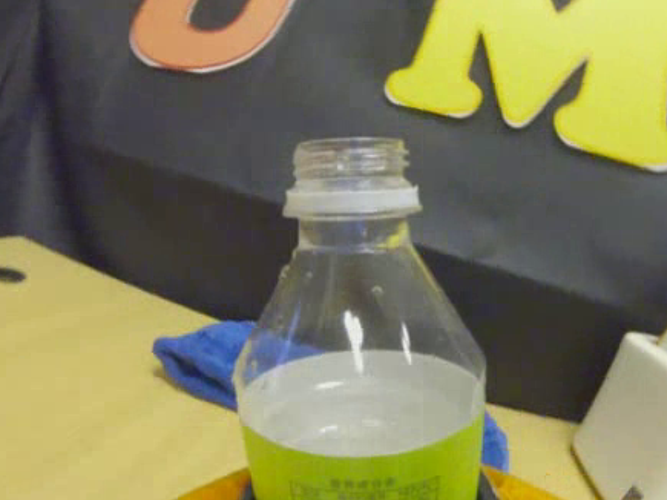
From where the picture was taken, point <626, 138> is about 18.3 inches away.
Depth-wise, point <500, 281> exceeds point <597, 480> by 6.2 inches.
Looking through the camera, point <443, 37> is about 21.6 inches away.
